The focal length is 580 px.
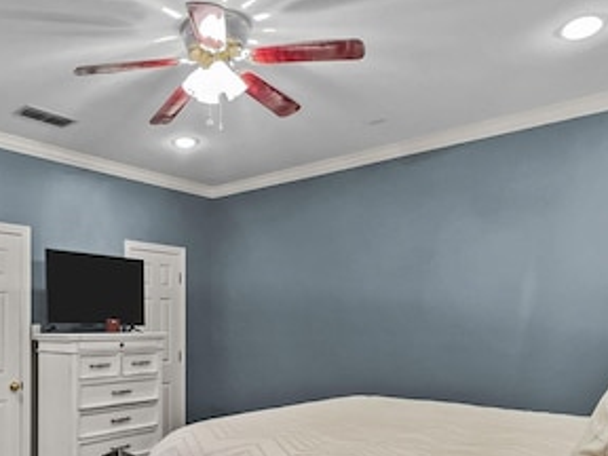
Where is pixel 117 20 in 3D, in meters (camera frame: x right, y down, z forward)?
(-0.80, -0.86, 2.47)

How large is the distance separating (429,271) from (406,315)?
349mm

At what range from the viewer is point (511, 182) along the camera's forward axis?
414cm

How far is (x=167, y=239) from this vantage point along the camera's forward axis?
4.99m

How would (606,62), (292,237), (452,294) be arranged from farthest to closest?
(292,237), (452,294), (606,62)

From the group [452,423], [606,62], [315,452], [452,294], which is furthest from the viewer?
[452,294]

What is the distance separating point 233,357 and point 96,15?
342 cm

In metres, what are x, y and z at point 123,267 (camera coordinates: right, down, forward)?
(-1.39, 0.29, 4.26)

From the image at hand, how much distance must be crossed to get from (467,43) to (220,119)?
1.41 metres

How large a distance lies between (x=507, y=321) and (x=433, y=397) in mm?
689

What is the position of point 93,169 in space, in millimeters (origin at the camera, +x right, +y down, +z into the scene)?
(-1628, -452, 4331)

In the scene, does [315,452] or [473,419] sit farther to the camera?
[473,419]

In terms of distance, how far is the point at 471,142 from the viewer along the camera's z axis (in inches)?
170

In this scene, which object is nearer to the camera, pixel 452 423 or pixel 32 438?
pixel 452 423

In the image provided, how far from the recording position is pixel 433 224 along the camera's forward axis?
172 inches

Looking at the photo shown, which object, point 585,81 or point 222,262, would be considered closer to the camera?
point 585,81

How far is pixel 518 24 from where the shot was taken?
2953mm

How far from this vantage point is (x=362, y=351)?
453cm

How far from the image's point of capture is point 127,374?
12.5ft

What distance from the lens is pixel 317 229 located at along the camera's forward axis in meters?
4.87

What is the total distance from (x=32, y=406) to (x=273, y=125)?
252 centimetres

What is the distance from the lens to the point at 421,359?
14.0ft

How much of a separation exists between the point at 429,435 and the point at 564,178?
2.23 m
